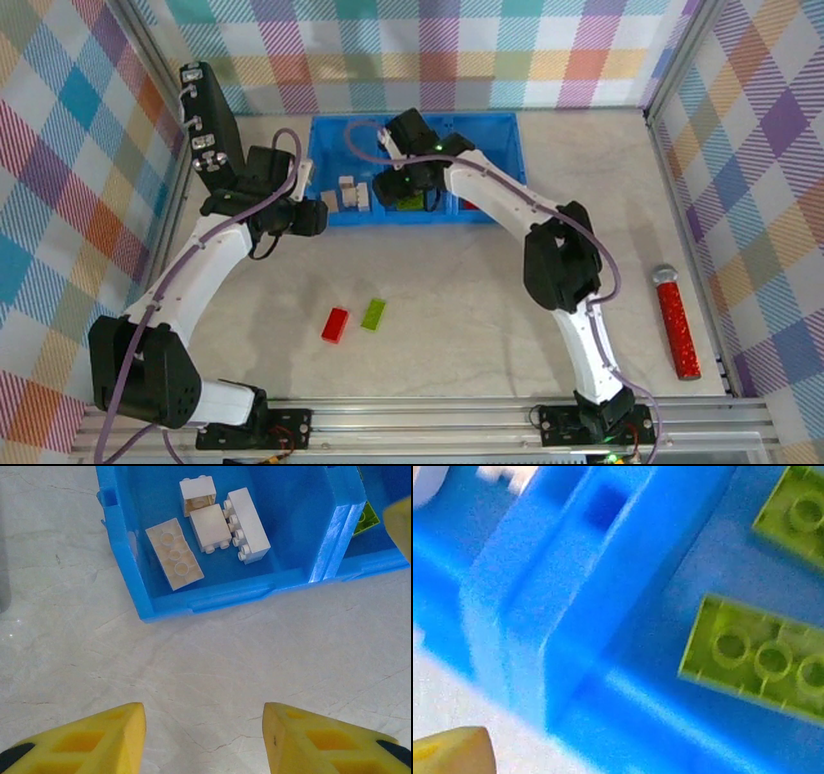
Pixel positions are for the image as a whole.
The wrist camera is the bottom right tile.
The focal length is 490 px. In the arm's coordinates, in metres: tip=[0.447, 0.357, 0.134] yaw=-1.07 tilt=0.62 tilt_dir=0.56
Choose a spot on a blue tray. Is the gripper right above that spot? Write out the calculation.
Blue tray: pixel (646, 516)
Spot straight below the gripper: (681, 696)
Offset right in the image ≈ -0.006 m
Offset up in the image ≈ 0.050 m
Image right, in the arm's axes = (cos(yaw), sin(yaw)) = (cos(-1.07), sin(-1.07)) = (0.480, -0.877)
Image up, in the arm's axes = (-sin(yaw), cos(yaw)) = (0.877, 0.480)
Move = offset right · image right + offset up · image up = -0.006 · (0.480, -0.877) + 0.050 · (0.877, 0.480) = (0.041, 0.029) m
Target = tip + move = (0.447, 0.357) + (0.041, 0.029) = (0.488, 0.386) m
Distance to move = √(0.041² + 0.029²) = 0.050 m
Lined up (within 0.02 m)? 0.050 ≥ 0.02, so no
